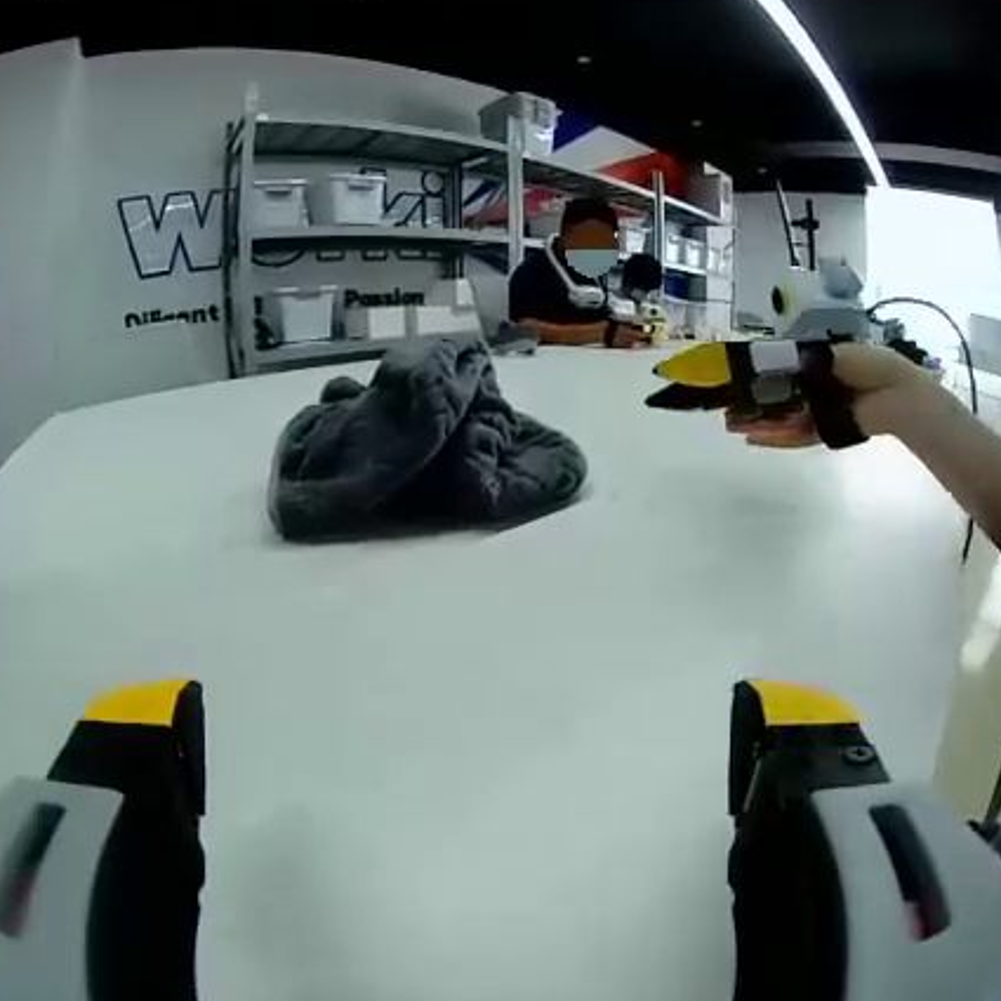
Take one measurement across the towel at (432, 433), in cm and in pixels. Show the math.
Physical size ≈ 21.7 cm
Edges: (277, 444), (550, 426)
Size in the image = sqrt((550 - 277)^2 + (444 - 426)^2) = 274 px
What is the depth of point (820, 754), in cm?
6.7
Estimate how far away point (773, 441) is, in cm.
34.1
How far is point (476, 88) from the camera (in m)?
2.82
